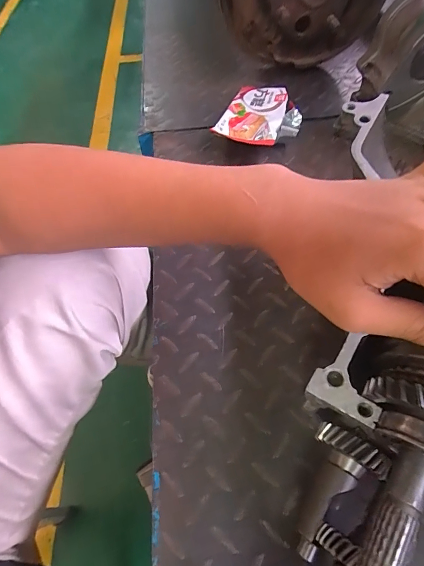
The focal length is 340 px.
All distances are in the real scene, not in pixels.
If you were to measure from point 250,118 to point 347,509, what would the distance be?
487 mm

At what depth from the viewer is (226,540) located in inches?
10.31

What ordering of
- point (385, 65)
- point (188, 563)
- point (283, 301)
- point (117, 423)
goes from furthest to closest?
point (117, 423), point (385, 65), point (283, 301), point (188, 563)

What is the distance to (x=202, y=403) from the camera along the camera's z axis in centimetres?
31.5

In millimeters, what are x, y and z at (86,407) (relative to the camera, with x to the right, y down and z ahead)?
(-139, 137, 380)

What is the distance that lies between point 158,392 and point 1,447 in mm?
159

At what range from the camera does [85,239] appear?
27.6cm

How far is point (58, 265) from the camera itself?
0.293 m

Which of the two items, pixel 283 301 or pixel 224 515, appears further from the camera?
pixel 283 301

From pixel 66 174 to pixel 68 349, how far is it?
0.151 metres

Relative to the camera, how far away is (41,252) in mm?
289

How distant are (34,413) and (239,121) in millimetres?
451

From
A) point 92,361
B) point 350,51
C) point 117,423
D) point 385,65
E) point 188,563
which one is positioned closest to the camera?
point 188,563

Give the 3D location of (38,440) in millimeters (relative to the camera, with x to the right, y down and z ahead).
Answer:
(-172, 157, 343)

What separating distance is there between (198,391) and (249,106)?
16.97 inches

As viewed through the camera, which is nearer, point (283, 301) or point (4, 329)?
point (4, 329)

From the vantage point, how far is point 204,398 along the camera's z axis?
0.317 meters

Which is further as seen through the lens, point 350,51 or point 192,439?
point 350,51

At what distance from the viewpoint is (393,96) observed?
1.510ft

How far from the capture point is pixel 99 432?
0.940 m

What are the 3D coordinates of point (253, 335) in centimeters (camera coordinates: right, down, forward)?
(4.2, 5.4, 34.9)

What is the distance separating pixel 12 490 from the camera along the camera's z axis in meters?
0.353

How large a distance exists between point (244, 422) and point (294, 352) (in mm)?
83
